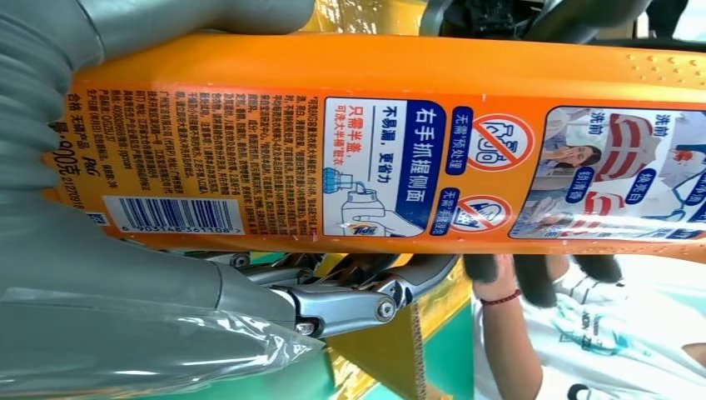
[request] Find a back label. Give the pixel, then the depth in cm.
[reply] x=375, y=166, 10 centimeters
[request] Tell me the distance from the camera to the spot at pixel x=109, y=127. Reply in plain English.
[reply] It's roughly 9 centimeters from the lens.
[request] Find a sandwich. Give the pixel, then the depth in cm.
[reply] I don't see the sandwich anywhere in the frame.
